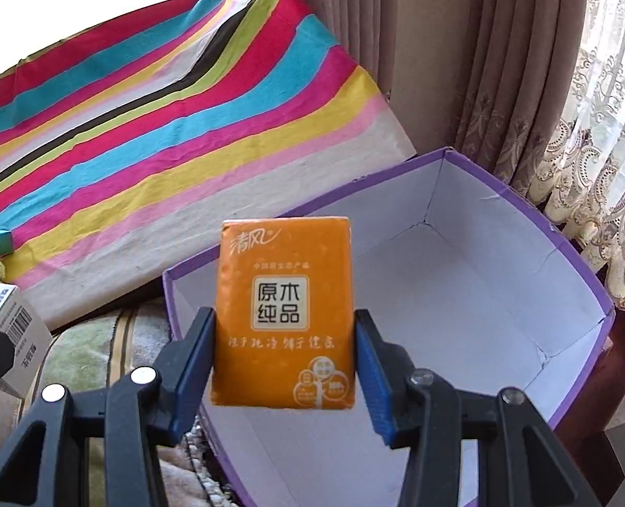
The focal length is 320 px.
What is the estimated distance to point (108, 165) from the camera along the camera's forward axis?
316mm

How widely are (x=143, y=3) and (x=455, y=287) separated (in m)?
0.788

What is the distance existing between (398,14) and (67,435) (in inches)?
31.64

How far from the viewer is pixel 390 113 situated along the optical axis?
323 millimetres

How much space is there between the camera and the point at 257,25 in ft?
1.256

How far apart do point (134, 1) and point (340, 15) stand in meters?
0.452

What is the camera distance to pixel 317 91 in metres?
0.361

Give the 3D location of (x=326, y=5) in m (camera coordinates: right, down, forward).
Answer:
(0.030, -0.375, 0.384)

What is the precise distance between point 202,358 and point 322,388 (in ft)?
0.134

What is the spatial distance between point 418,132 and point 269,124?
0.707m

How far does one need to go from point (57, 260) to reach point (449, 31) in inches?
37.67

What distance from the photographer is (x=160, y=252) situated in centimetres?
23.7

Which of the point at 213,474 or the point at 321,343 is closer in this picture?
the point at 321,343

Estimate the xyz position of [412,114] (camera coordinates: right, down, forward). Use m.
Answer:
(0.293, -0.390, 0.827)

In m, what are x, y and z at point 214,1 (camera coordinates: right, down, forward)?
(-0.193, -0.523, 0.494)

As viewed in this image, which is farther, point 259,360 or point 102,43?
point 102,43

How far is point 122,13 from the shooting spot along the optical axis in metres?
0.457

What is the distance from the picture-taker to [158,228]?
25.3 centimetres

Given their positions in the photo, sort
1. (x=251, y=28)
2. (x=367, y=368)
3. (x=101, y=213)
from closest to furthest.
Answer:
(x=367, y=368) → (x=101, y=213) → (x=251, y=28)

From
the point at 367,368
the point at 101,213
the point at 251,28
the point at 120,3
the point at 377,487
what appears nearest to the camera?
the point at 367,368

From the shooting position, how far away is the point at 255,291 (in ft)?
0.372

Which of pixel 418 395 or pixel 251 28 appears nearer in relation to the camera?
pixel 418 395

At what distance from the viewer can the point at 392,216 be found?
13.34 inches
